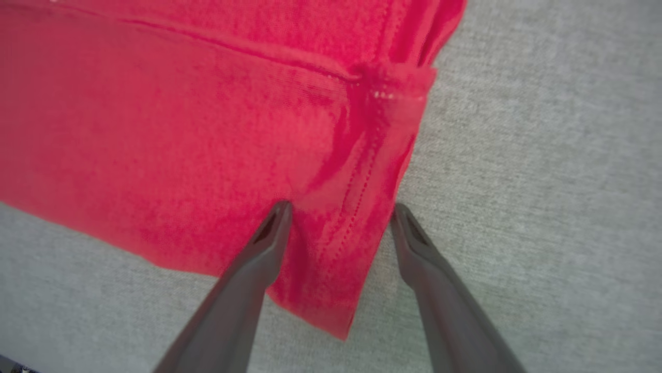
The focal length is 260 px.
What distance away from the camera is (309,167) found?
3.70 inches

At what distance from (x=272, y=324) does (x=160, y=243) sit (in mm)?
59

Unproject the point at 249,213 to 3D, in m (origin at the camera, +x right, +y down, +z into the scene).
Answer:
(-0.032, 0.011, 0.100)

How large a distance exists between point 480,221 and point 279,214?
7.2cm

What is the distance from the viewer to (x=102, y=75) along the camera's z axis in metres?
0.096

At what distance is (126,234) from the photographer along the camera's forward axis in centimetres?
10.8

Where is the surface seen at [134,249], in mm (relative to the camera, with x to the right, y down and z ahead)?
(-85, 28, 109)

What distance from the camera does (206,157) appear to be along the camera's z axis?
97 mm

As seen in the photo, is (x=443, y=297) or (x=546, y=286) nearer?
(x=443, y=297)

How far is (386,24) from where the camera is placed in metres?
0.081

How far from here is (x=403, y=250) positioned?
0.271 ft

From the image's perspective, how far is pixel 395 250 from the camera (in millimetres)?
97

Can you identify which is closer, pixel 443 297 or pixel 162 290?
pixel 443 297

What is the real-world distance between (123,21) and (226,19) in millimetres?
41

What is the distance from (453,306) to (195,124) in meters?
0.104

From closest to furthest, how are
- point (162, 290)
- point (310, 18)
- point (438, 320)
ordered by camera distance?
point (438, 320)
point (310, 18)
point (162, 290)

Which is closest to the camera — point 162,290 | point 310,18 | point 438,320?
point 438,320

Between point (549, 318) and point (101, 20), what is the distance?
20.7 centimetres

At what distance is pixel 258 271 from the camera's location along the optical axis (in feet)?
0.245

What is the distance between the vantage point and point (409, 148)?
0.087m

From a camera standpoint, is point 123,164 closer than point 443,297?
No

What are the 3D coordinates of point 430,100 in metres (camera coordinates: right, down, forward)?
(0.034, -0.029, 0.085)

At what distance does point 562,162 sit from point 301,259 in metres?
0.100
